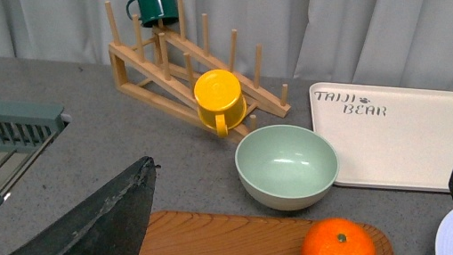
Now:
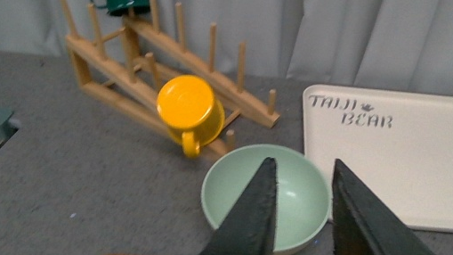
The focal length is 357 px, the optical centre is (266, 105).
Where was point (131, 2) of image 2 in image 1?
[161, 14]
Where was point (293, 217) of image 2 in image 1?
[307, 182]
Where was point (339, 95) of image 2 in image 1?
[340, 91]
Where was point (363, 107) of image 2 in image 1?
[361, 100]
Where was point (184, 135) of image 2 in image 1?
[217, 117]
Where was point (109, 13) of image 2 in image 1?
[143, 24]
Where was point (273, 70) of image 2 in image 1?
[282, 71]
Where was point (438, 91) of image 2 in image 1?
[425, 86]
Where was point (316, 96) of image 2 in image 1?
[320, 92]
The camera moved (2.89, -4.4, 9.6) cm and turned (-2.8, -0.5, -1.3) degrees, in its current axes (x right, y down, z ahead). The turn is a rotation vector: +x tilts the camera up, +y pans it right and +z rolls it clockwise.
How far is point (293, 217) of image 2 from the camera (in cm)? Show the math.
Same point in image 1: (307, 182)
Lens distortion: small
Without the rotation = (307, 182) rotated by (2.8, 0.5, 1.3) degrees = (308, 165)
Disparity in y = 165 - 217 = -52 px
Pixels from centre = 165 - 105 = 60 px
Depth = (focal length * move down - pixels from centre * move ahead) / disparity = (357 * (-4.4) - 60 * 9.6) / (-52) = (-1570.8 - 576) / (-52) = -2146.8 / (-52) = 41.3 cm
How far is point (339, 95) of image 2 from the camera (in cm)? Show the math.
Same point in image 1: (340, 91)
Lens distortion: small
Without the rotation = (340, 91) rotated by (2.8, 0.5, 1.3) degrees = (344, 75)
Disparity in y = 75 - 95 = -20 px
Pixels from centre = 75 - 105 = -30 px
Depth = (focal length * move down - pixels from centre * move ahead) / disparity = (357 * (-4.4) - (-30) * 9.6) / (-20) = (-1570.8 - (-288)) / (-20) = -1282.8 / (-20) = 64.1 cm
